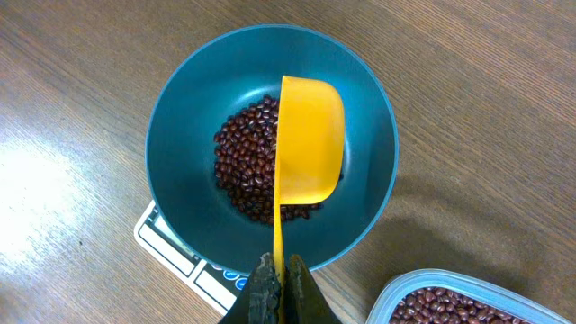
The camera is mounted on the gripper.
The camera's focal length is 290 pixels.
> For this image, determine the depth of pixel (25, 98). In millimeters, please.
about 330 millimeters
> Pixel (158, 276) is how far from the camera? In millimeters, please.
about 294 millimeters
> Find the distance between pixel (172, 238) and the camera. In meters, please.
about 0.279 meters
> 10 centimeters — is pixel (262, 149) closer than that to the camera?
no
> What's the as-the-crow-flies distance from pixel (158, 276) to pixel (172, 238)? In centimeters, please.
about 5.0 centimeters
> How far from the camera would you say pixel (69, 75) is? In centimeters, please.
about 32.8 centimeters
